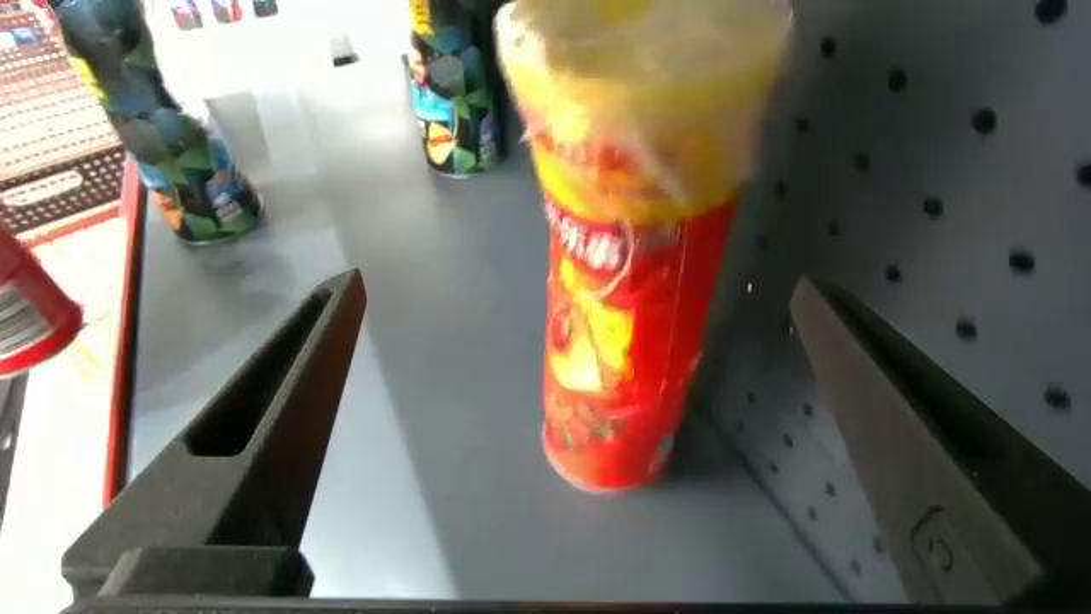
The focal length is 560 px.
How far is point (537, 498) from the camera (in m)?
0.289
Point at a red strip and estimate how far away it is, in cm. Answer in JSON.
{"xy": [120, 451], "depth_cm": 30.1}
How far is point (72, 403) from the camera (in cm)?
32.7
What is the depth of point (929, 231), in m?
0.158
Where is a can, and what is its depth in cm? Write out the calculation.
Location: (452, 67)
Endpoints: (411, 92), (493, 80)
Span in the image = √((493 - 411)² + (92 - 80)²) = 83 px
Physical span ≈ 6.1 cm
Depth = focal length · physical span / span in the image = 560 · 6.1 / 83 = 41.2 cm
